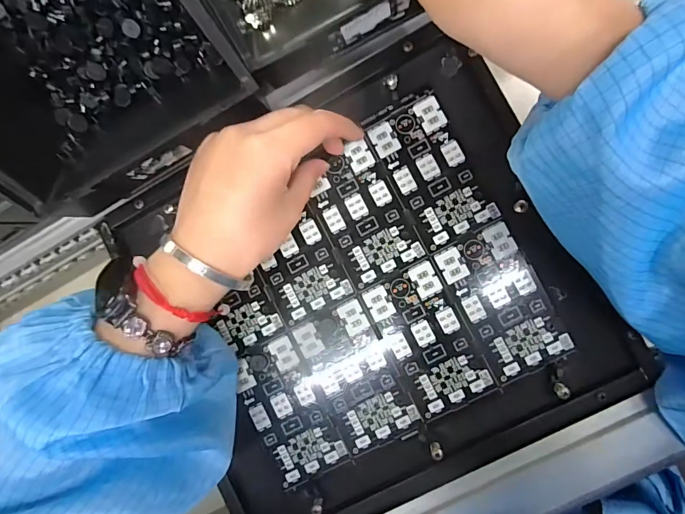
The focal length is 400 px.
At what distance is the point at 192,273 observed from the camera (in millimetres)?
221

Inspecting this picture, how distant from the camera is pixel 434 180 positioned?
26.9 centimetres

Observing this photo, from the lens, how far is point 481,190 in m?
0.262

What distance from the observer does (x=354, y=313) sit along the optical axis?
0.279 m

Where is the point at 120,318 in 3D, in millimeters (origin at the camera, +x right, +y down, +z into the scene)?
(-110, 31, 213)

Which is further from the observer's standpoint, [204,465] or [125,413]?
[204,465]

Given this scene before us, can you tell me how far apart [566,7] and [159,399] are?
0.248 meters

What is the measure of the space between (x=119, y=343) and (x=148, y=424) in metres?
0.047

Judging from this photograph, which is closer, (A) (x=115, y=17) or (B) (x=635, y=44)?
(B) (x=635, y=44)

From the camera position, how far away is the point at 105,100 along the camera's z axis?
0.968 ft

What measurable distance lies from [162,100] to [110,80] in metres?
0.036

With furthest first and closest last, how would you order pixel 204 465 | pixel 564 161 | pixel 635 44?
1. pixel 204 465
2. pixel 564 161
3. pixel 635 44

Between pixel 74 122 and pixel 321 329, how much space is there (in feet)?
0.723

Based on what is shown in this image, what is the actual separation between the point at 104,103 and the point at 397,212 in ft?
0.713

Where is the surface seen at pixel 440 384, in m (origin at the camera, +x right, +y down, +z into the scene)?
(0.068, 0.087, 0.265)

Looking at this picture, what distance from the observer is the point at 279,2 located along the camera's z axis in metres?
0.254

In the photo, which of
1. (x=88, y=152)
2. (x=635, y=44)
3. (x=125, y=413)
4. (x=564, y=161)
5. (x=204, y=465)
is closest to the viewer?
(x=635, y=44)

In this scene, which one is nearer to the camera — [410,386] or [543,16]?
[543,16]

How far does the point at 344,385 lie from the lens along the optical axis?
280mm

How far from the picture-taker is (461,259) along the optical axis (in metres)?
0.264

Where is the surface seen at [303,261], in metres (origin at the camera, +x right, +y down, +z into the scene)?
(-0.026, 0.004, 0.288)

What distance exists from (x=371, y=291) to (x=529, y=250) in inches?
4.34

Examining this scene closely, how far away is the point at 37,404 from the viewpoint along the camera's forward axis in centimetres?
19.7
